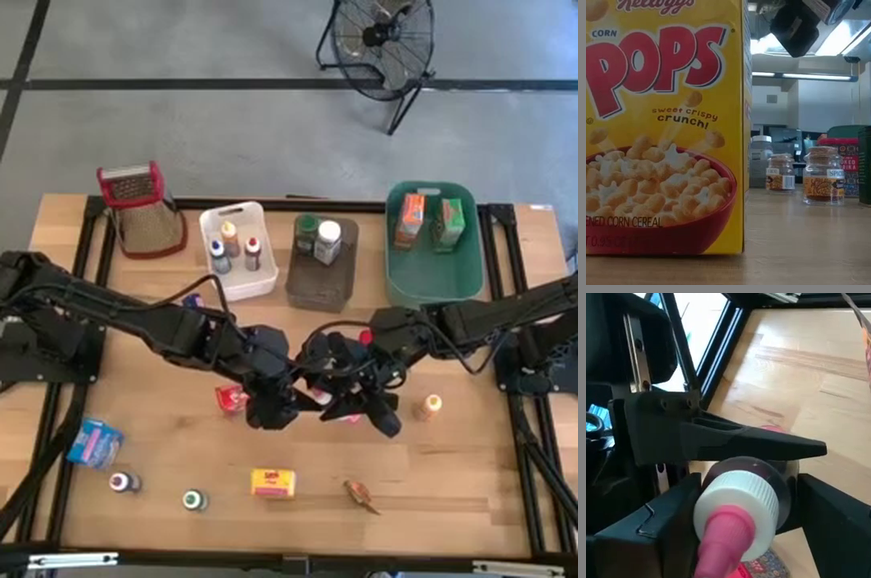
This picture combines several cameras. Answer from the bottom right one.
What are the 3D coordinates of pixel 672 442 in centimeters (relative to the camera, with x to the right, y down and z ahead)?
(-2.3, 0.3, 11.0)

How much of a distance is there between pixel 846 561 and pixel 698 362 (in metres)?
0.548

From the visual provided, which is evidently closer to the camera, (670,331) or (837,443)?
(670,331)

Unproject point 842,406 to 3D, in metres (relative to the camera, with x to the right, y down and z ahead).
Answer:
(0.145, -0.036, 0.339)

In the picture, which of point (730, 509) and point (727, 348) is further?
point (727, 348)

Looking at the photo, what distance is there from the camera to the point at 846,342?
0.359 metres

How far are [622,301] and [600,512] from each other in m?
0.092

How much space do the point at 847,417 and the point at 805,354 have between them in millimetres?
127

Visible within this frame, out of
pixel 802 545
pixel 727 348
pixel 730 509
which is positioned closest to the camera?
pixel 730 509

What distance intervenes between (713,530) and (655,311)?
0.117m

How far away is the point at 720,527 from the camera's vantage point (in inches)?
2.88

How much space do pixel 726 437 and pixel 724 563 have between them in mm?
53

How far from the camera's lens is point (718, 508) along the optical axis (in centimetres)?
7.9

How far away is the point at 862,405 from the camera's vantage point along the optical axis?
1.057 ft

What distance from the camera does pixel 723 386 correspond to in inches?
20.62

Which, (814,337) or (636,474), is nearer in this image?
(636,474)

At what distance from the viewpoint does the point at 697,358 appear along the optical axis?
58.5cm

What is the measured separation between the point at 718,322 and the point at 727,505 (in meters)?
0.537

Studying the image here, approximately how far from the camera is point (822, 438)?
34.7 cm

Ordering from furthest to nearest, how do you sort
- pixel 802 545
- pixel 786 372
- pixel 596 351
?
pixel 786 372 → pixel 802 545 → pixel 596 351

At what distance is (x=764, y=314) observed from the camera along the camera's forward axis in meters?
0.496

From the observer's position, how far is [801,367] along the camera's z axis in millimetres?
403

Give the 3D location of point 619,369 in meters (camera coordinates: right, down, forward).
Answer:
(-0.049, -0.030, 0.119)
